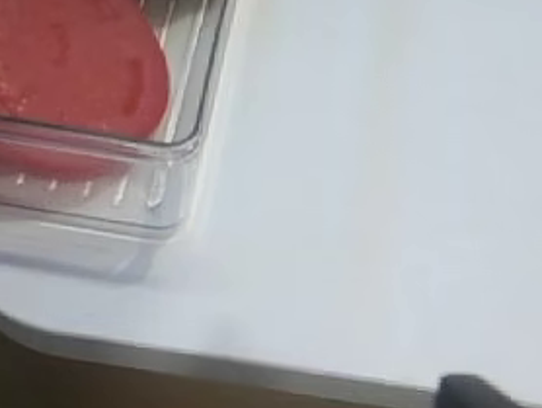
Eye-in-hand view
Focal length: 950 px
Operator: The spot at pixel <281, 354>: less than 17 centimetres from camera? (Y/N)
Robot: N
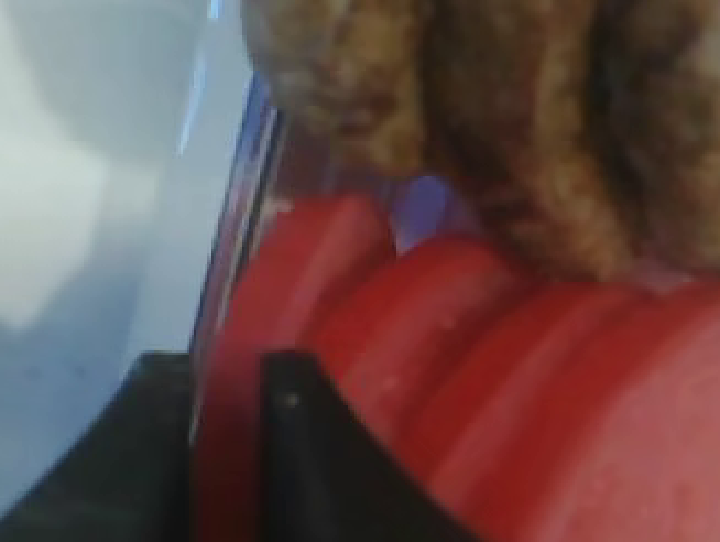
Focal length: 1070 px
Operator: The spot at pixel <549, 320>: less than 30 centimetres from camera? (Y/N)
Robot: Y
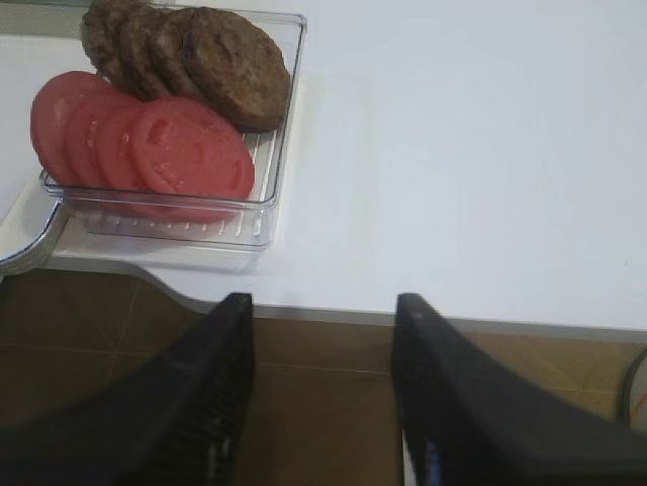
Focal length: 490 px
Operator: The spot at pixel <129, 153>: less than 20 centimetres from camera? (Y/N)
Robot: N
